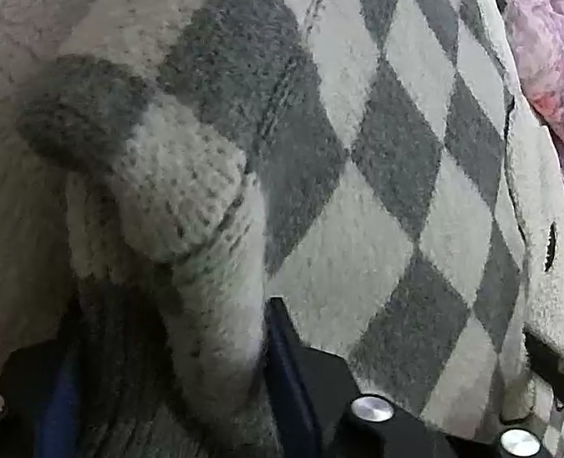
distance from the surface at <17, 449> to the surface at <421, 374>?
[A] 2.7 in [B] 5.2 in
[B]
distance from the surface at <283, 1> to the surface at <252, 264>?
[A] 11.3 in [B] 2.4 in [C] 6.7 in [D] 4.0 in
[B]
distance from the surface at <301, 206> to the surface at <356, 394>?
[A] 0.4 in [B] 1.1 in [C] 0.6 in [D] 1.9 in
[D]
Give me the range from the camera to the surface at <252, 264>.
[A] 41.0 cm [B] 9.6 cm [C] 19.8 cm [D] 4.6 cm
[B]
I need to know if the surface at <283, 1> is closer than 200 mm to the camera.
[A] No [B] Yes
[B]
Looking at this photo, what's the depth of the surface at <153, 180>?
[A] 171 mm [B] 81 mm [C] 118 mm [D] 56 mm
[B]
